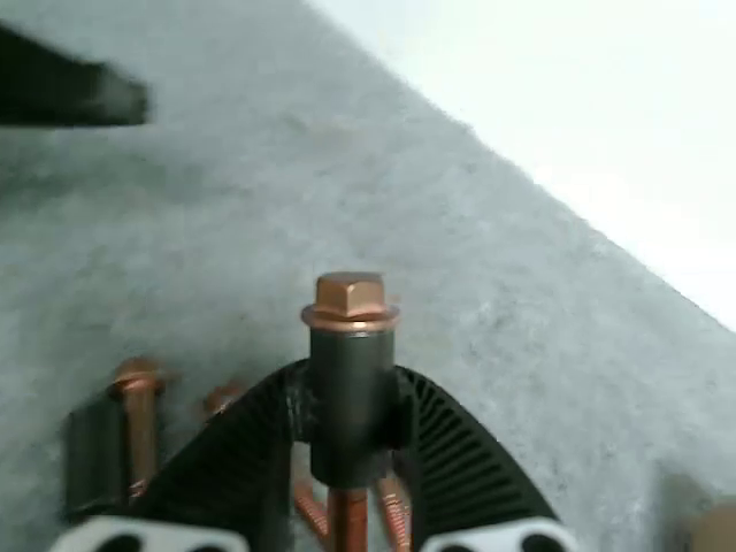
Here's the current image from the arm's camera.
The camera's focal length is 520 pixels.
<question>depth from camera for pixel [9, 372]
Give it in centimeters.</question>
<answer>18.1 centimeters</answer>
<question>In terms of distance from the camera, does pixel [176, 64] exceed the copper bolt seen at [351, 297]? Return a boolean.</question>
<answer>True</answer>
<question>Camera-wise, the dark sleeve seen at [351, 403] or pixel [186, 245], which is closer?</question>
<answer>The dark sleeve seen at [351, 403]</answer>
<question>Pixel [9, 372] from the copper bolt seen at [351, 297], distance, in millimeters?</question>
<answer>148 millimeters</answer>
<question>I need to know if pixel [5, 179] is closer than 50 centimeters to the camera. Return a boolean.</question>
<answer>True</answer>
